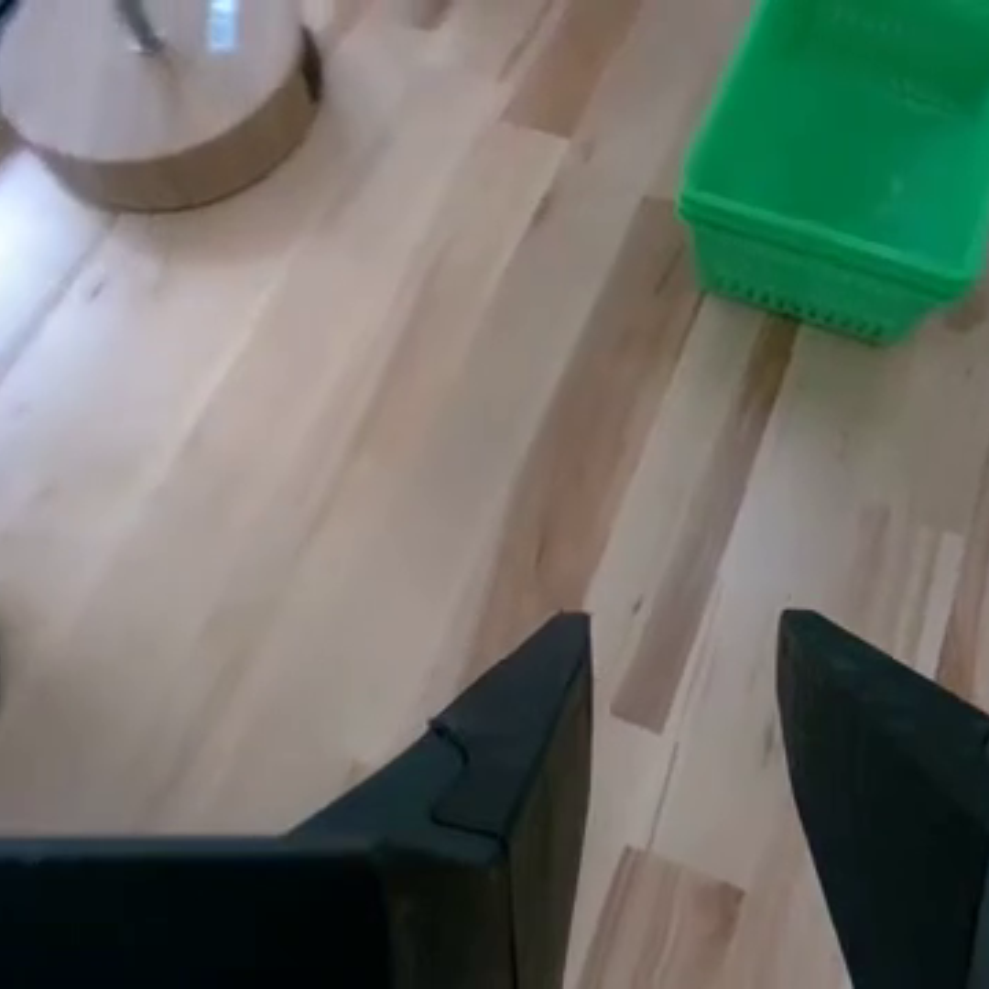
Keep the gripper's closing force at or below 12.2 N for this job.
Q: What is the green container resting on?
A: The green container is resting on a wooden plank surface.
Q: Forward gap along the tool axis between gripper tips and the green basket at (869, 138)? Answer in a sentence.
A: The axial distance from the jaws to the green basket at (869, 138) is 36.3 centimeters.
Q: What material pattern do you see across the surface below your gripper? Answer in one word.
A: Woodgrain
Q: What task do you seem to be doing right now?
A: It isn't clear, as my gripper is open and empty above the wooden surface, perhaps before reaching for something.
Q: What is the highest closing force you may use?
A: 12.2 N
